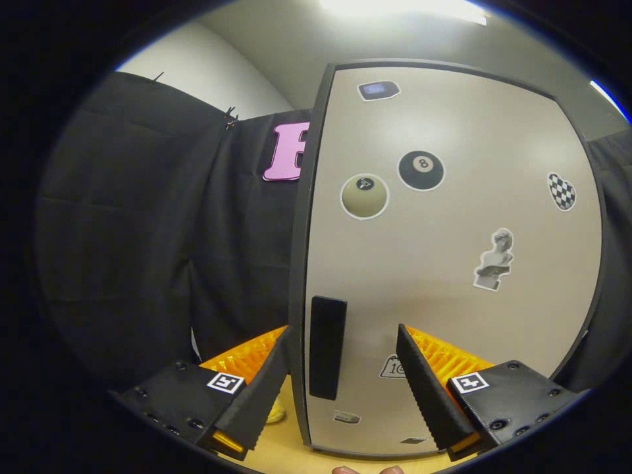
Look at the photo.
depth reading for the cabinet door located at (x=450, y=276):
0.151m
the spot at pixel (x=488, y=186) depth value:
0.139m
depth reading for the spot at pixel (x=392, y=336):
0.167m
the spot at pixel (x=461, y=315) camera depth:
0.144m
the spot at pixel (x=325, y=308) distance from lens:
0.185m
